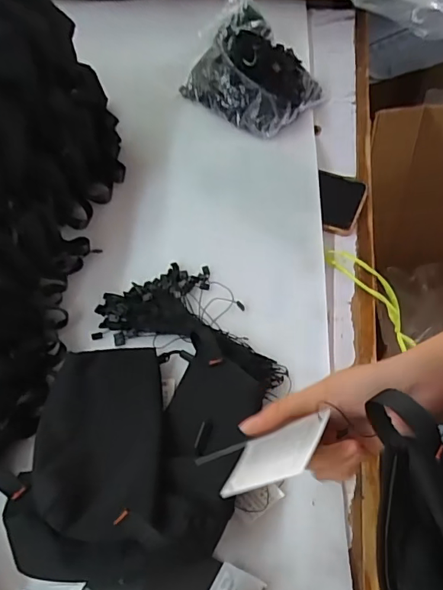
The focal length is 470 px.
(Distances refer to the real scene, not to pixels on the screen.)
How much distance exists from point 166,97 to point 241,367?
0.411 m

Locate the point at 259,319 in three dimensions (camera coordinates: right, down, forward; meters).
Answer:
(0.046, 0.035, 0.491)

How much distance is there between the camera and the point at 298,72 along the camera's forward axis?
648 millimetres

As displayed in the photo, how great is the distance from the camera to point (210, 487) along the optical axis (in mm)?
339

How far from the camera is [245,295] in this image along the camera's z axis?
19.98 inches

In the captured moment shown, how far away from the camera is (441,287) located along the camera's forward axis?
45.91 inches

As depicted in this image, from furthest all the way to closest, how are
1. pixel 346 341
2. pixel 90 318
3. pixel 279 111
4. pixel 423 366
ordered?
1. pixel 279 111
2. pixel 90 318
3. pixel 346 341
4. pixel 423 366

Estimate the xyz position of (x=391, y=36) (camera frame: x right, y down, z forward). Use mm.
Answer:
(317, -432, 895)

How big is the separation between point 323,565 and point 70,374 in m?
0.276

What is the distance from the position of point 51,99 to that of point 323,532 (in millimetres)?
476

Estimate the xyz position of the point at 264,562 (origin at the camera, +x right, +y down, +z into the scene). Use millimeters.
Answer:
(37, 228, 352)

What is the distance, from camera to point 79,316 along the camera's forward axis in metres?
0.531

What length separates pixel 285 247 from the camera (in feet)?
1.775

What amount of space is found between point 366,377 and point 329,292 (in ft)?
0.673

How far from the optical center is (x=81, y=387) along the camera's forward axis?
0.434 m

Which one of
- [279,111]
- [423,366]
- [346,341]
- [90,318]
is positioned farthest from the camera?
[279,111]

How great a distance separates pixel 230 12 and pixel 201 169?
0.216 metres

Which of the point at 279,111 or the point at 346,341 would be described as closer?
the point at 346,341

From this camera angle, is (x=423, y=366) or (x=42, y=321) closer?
(x=423, y=366)

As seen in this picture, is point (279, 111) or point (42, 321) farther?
point (279, 111)

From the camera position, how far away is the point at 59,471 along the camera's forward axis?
365mm

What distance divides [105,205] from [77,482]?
1.133ft

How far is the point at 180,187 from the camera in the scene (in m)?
0.599
